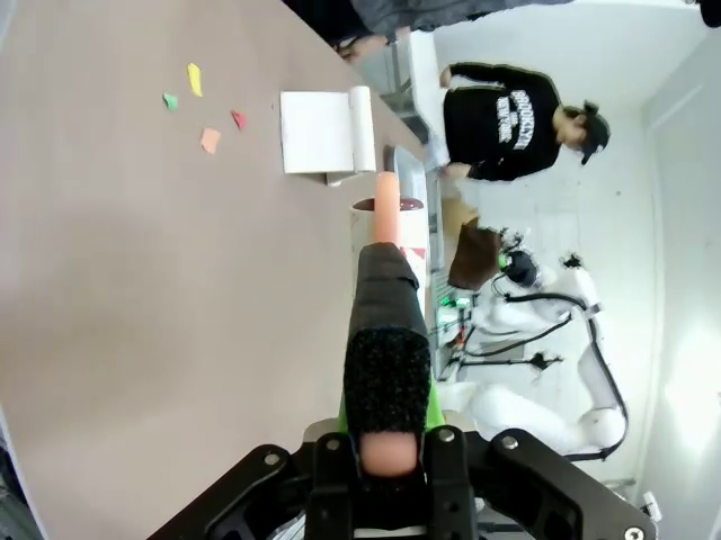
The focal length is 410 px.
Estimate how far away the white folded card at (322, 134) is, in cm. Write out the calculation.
Actual span ≈ 11.3 cm
Edge pixels: (280, 138), (373, 131)
Span in pixels = √((373 - 280)² + (138 - 131)²) = 93 px
Distance from the camera = focal length × actual span / span in pixels = 410 × 11.3 / 93 = 49.8 cm
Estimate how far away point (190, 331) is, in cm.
31.7
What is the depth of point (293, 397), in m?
0.47
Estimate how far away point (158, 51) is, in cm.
26.3
